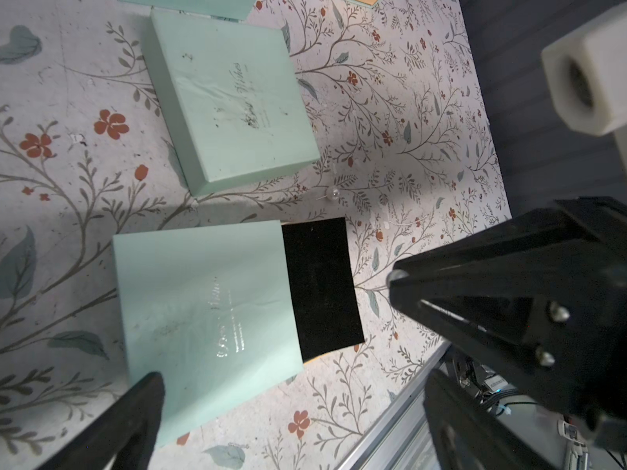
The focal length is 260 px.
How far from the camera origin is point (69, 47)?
5.34 inches

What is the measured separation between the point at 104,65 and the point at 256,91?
9.0 centimetres

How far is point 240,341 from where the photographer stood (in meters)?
0.139

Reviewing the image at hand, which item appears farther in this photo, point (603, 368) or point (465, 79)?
point (465, 79)

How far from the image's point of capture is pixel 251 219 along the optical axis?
0.645 ft

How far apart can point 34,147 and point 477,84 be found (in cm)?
67.7

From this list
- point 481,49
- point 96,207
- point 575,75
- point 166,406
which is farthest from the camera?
point 481,49

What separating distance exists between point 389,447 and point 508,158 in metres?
0.581

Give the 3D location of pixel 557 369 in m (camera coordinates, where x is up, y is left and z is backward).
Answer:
(-0.045, -0.087, -0.102)

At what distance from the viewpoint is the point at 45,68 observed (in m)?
0.128

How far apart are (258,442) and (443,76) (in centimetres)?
53.3

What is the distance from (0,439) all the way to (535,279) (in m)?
0.223

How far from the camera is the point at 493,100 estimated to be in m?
0.586

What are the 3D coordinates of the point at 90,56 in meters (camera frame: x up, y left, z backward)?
(0.097, 0.130, -0.142)

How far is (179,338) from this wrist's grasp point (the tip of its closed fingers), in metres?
0.062

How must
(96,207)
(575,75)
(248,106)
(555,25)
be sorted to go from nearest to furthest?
(575,75) → (96,207) → (248,106) → (555,25)

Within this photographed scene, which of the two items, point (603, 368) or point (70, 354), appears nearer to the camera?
point (603, 368)

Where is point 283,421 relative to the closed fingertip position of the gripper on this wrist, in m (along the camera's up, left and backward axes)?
(-0.078, 0.015, -0.098)

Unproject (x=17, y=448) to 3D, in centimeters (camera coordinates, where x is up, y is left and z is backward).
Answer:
(-9.0, 13.3, -10.6)

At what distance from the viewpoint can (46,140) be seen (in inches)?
4.92

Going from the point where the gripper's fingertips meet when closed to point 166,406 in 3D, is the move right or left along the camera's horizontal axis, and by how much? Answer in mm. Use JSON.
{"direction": "left", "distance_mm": 59}

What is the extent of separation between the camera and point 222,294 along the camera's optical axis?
13.7 cm

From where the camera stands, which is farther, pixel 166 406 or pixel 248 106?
pixel 248 106

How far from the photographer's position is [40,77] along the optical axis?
0.414 feet

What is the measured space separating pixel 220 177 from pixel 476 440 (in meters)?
0.147

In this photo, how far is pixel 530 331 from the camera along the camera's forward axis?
108mm

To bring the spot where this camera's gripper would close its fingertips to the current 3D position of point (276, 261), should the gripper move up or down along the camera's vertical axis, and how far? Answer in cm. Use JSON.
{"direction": "up", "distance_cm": 3.6}
